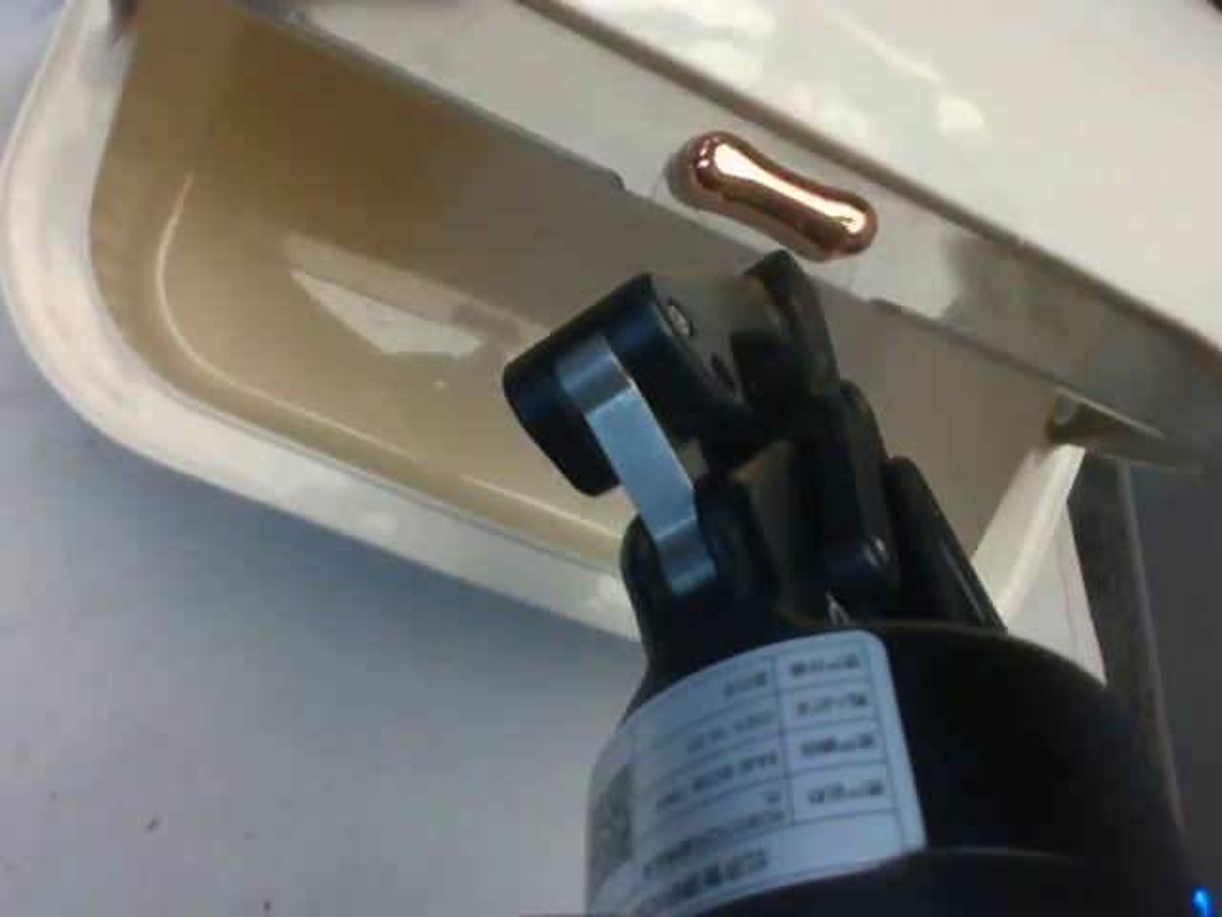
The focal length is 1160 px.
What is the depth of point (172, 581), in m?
0.465
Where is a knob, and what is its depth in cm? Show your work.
Position in the image: (781, 197)
Endpoints: (677, 155), (870, 242)
Apparent size = sqrt((870 - 677)^2 + (242 - 155)^2) = 212 px
True size: about 4.8 cm
Distance from the camera = focal length * true size / apparent size = 1160 * 4.8 / 212 = 26.3 cm
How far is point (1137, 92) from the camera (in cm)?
26.7
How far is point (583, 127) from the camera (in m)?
0.253
